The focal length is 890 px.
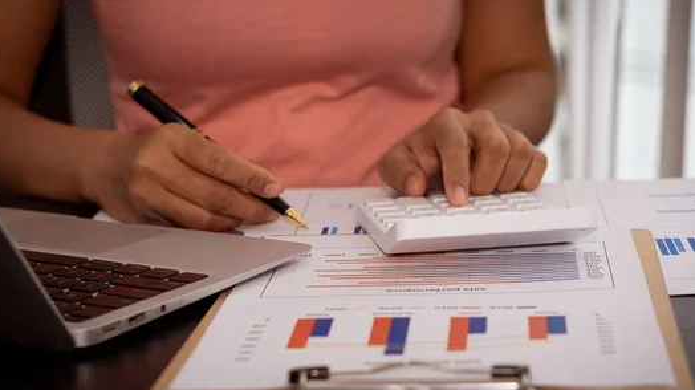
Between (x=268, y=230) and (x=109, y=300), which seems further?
(x=268, y=230)

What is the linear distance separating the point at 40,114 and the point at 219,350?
70 cm

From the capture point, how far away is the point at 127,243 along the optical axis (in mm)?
679

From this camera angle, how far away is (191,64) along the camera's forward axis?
3.25 ft

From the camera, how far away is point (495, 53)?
111cm

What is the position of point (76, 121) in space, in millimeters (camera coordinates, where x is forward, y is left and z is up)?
(1106, 334, 91)

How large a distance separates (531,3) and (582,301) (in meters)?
0.64

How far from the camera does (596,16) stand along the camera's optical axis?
5.29 feet

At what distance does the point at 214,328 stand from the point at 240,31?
520 millimetres

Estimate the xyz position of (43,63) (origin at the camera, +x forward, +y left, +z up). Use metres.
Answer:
(1.09, 0.37, 0.16)

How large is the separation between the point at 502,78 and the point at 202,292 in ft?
2.04

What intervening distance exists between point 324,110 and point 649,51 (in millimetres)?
912

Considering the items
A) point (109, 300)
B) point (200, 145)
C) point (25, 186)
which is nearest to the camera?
point (109, 300)

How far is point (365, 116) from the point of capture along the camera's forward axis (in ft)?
3.43

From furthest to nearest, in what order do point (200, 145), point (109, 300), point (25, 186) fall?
point (25, 186) → point (200, 145) → point (109, 300)

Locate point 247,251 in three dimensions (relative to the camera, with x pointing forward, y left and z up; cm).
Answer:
(65, 7, -4)

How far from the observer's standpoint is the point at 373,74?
1.03 meters

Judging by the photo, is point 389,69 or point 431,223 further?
point 389,69

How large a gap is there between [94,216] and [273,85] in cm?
28

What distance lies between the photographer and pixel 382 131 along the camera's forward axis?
106cm

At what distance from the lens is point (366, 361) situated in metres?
0.47

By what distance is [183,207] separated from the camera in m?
0.73

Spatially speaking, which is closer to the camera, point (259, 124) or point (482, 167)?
point (482, 167)
